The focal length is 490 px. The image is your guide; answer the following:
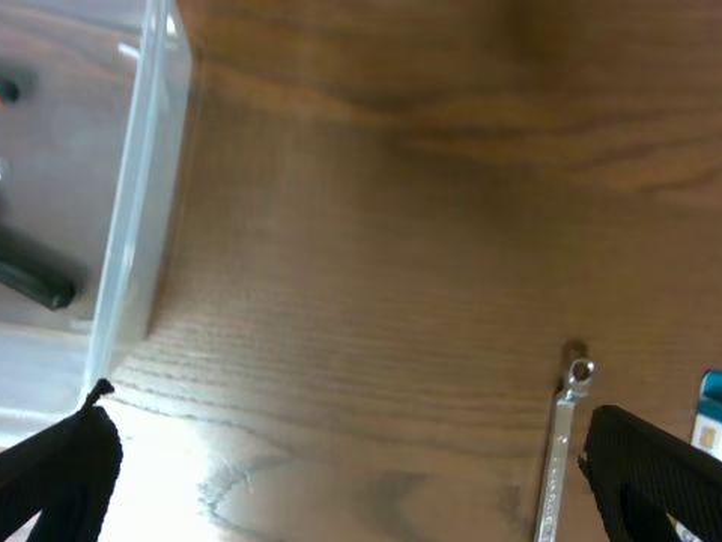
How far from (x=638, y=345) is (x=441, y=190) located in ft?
0.494

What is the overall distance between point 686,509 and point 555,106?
0.252 metres

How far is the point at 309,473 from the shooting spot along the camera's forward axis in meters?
0.268

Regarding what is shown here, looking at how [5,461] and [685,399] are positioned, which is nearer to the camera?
[5,461]

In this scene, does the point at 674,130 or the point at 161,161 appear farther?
the point at 674,130

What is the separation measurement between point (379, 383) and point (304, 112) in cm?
15.2

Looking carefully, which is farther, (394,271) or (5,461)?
(394,271)

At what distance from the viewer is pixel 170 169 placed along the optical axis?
249mm

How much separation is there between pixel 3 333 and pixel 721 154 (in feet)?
1.351

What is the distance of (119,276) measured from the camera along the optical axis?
0.248 m

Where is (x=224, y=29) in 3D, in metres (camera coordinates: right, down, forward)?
(-0.071, -0.125, 0.249)

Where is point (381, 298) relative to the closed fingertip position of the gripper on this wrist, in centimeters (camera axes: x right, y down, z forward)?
(1.4, -1.9, 17.4)

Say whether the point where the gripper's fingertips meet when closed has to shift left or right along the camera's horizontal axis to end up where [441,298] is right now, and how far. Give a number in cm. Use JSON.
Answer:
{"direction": "right", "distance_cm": 4.7}

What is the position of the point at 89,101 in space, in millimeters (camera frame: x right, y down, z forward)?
(-137, -86, 241)

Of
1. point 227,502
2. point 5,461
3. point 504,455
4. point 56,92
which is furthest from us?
point 504,455

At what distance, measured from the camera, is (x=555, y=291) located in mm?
283

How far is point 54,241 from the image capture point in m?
0.242

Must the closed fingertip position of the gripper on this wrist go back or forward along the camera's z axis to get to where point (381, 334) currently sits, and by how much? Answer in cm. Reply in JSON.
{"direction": "forward", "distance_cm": 17.5}

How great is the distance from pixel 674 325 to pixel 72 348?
0.339 metres

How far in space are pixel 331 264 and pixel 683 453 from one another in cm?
20.2

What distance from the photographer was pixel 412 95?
26.5 centimetres

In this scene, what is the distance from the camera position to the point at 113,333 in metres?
0.249

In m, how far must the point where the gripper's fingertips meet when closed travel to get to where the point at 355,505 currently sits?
0.202

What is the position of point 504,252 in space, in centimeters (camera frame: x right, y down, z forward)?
(8.1, -1.1, 27.7)

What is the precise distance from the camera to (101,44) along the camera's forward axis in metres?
0.240

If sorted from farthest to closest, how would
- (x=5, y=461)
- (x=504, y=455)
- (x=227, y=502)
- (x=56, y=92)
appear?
(x=504, y=455) → (x=227, y=502) → (x=56, y=92) → (x=5, y=461)

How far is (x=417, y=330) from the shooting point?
0.272m
